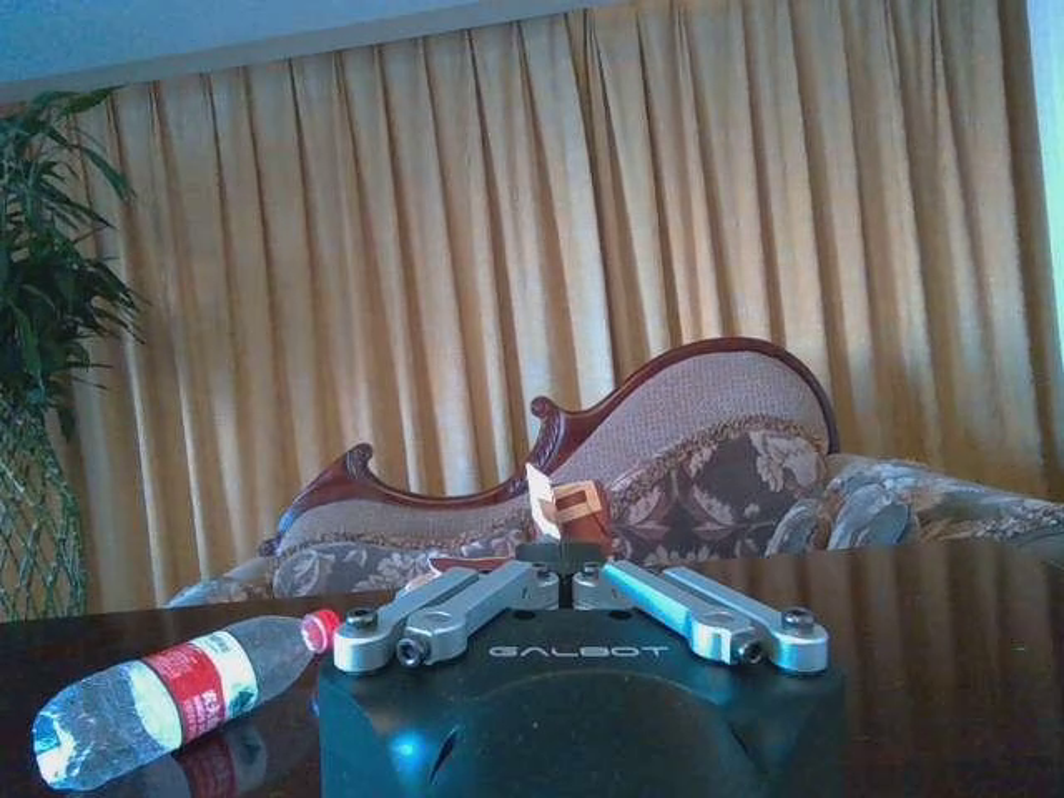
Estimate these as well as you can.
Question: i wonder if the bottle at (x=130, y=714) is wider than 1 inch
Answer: yes

